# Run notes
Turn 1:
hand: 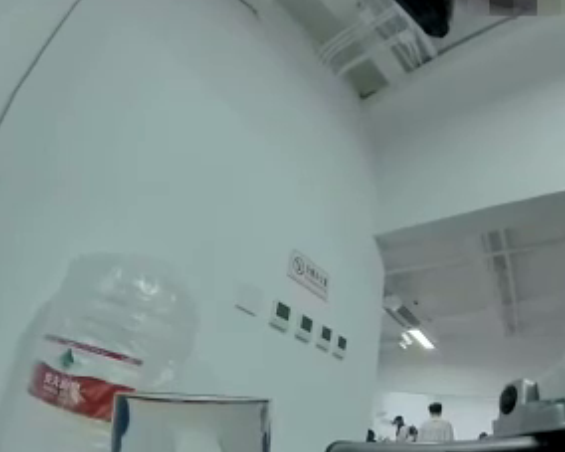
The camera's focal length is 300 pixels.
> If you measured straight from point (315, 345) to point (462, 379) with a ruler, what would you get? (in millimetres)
5218 millimeters.
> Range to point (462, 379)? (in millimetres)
4707 millimeters.
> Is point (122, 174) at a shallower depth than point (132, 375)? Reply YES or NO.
NO.
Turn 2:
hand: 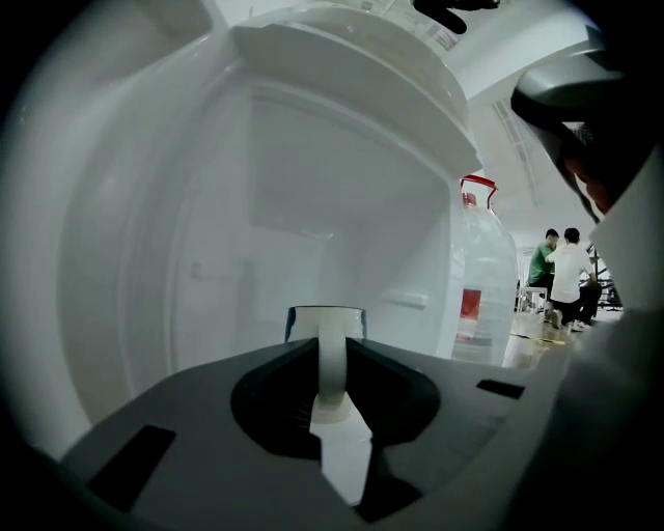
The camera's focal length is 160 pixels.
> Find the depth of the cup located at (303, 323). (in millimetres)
106 millimeters.
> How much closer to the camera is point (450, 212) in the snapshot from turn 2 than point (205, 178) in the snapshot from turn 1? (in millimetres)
747 millimeters.
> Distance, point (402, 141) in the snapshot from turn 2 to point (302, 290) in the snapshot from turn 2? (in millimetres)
236 millimeters.
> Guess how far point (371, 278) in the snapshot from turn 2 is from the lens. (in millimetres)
253 millimeters.
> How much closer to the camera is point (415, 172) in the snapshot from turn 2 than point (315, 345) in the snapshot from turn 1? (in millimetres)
912 millimeters.
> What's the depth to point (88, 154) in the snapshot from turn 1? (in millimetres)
640 millimeters.
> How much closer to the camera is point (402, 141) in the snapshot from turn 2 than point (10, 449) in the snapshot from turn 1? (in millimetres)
114 millimeters.
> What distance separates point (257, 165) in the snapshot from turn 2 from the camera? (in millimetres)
160 millimeters.
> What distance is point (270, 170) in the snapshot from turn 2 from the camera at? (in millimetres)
177 millimeters.
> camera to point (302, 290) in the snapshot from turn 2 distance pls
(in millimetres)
247 millimeters.
